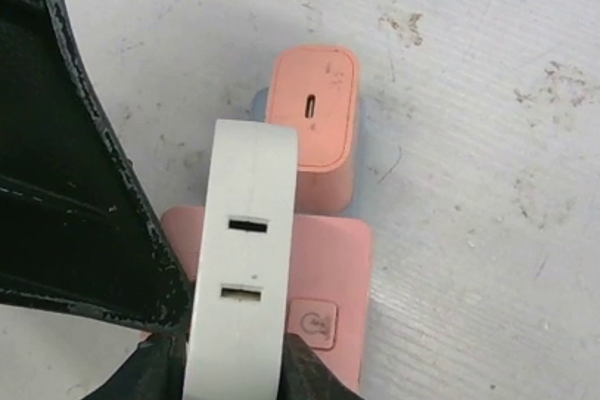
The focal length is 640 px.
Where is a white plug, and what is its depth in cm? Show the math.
Pixel: (245, 282)
Opposite edges: (195, 278), (287, 289)
Apparent size = √((287 - 195)² + (289 - 278)²) = 93 px
Real size ≈ 1.7 cm
Distance from the camera = focal length × real size / apparent size = 640 × 1.7 / 93 = 11.7 cm
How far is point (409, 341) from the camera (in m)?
0.242
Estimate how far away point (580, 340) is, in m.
0.228
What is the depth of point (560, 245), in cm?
23.7
